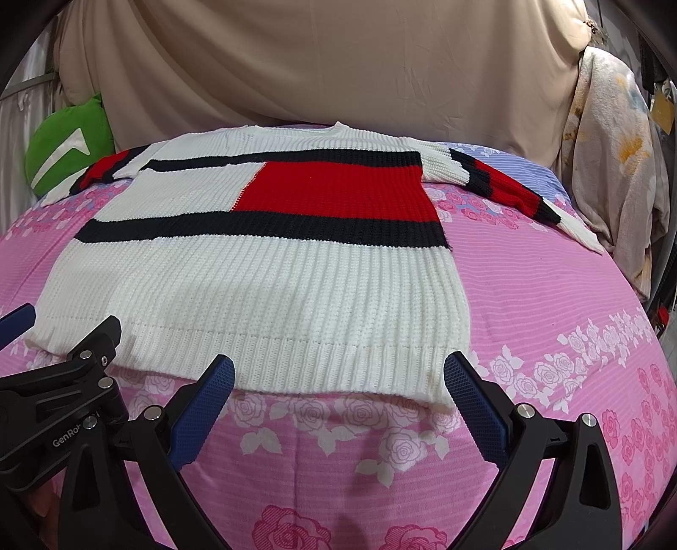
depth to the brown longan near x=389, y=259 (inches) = not found
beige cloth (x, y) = x=339, y=64
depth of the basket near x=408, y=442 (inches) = not in this picture
